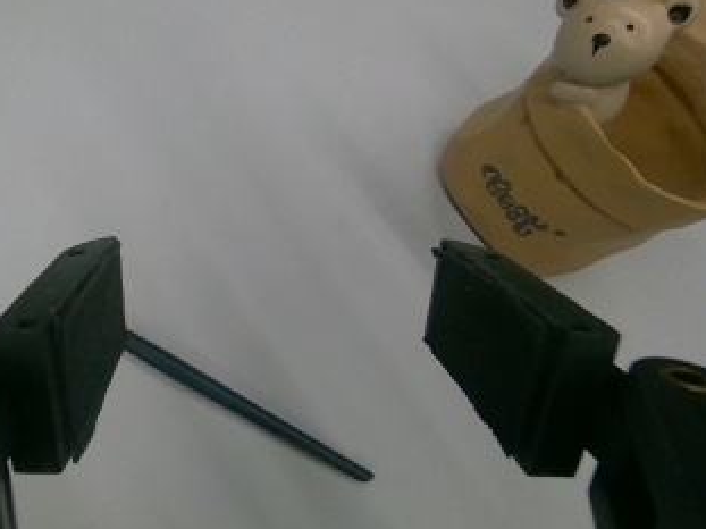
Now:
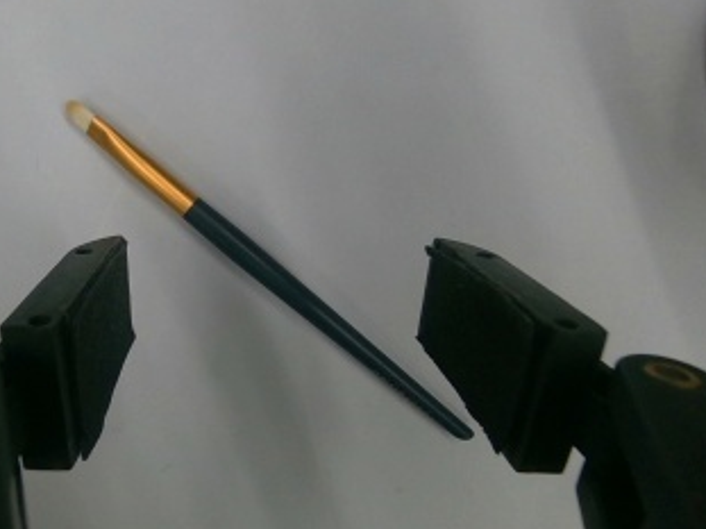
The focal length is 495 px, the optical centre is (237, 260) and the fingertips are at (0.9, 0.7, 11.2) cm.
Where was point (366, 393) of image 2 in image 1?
[279, 458]
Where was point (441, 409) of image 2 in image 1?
[342, 459]
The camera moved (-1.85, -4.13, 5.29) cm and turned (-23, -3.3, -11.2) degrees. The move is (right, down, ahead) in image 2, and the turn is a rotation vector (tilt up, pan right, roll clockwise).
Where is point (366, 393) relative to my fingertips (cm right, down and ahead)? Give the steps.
Match in image 1: (279, 458)
Lens distortion: small
Corrected for the turn = (279, 458) rotated by (23, 3.3, 11.2) degrees = (286, 258)
Shift in y = 258 − 393 = -135 px
Pixels from centre = 258 − 260 = -2 px
Depth = (focal length × move down − pixels from centre × move ahead) / shift = (495 × (-4.13) − (-2) × 5.29) / (-135) = (-2044.35 − (-10.58)) / (-135) = -2033.77 / (-135) = 15.1 cm
Right of the camera = (x − centre x) × depth / focal length = (366 − 237) × 15.1 / 495 = 3.9 cm
Down from the camera = (y − centre y) × depth / focal length = (393 − 260) × 15.1 / 495 = 4.1 cm
Offset = (right, down, depth) − fingertips = (3.9, 4.1, 15.1) − (0.9, 0.7, 11.2) = (3.0, 3.4, 3.9) cm
Between the fingers? no
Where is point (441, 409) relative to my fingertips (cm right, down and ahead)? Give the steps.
Match in image 1: (342, 459)
Lens distortion: small
Corrected for the turn = (342, 459) rotated by (23, 3.3, 11.2) degrees = (343, 270)
Shift in y = 270 − 409 = -139 px
Pixels from centre = 270 − 260 = 10 px
Depth = (focal length × move down − pixels from centre × move ahead) / shift = (495 × (-4.13) − 10 × 5.29) / (-139) = (-2044.35 − 52.9) / (-139) = -2097.25 / (-139) = 15.1 cm
Right of the camera = (x − centre x) × depth / focal length = (441 − 237) × 15.1 / 495 = 6.2 cm
Down from the camera = (y − centre y) × depth / focal length = (409 − 260) × 15.1 / 495 = 4.5 cm
Offset = (right, down, depth) − fingertips = (6.2, 4.5, 15.1) − (0.9, 0.7, 11.2) = (5.3, 3.8, 3.9) cm
Between the fingers? no
